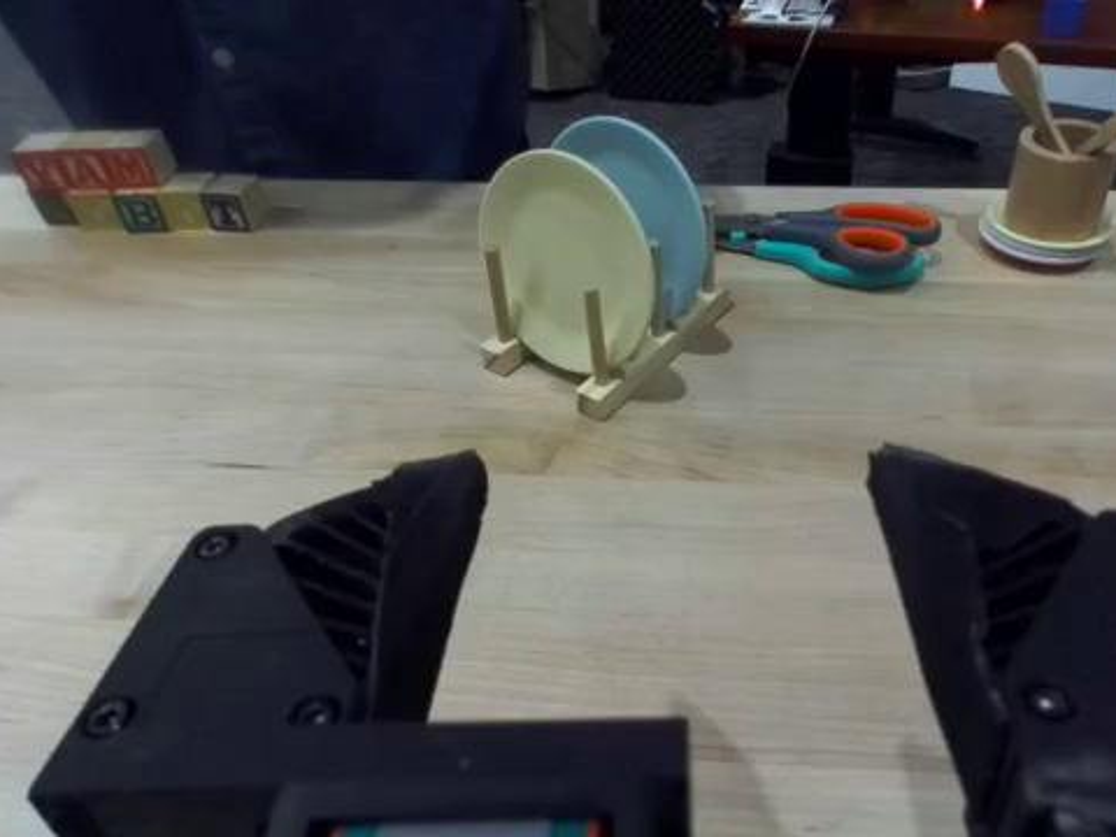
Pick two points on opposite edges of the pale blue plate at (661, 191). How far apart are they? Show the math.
Real size ≈ 9.8 cm
Edges: (590, 117), (701, 275)
Apparent size = √((701 − 590)² + (275 − 117)²) = 193 px
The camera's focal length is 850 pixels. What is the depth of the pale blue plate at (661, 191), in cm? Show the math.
Distance from the camera = focal length × real size / apparent size = 850 × 9.8 / 193 = 43.2 cm
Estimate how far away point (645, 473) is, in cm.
40.7
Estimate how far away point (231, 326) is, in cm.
50.7
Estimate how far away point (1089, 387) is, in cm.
45.1
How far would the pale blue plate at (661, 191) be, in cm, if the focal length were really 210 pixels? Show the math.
Distance from the camera = focal length × real size / apparent size = 210 × 9.8 / 193 = 10.7 cm
